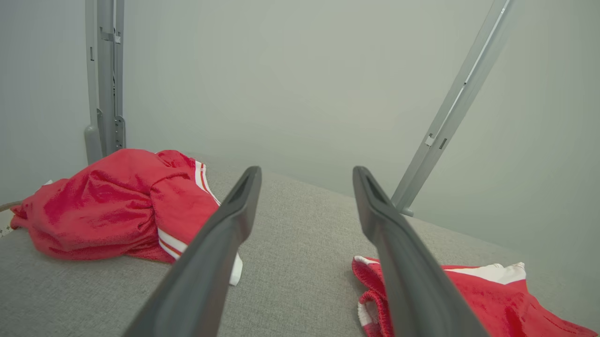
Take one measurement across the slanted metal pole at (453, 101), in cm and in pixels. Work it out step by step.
Real size ≈ 7.5 cm
Edge pixels: (445, 97), (468, 109)
Size in the image = √((468 - 445)² + (109 - 97)²) = 26 px
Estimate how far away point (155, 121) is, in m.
0.769
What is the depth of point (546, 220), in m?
0.743
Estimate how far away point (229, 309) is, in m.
0.209
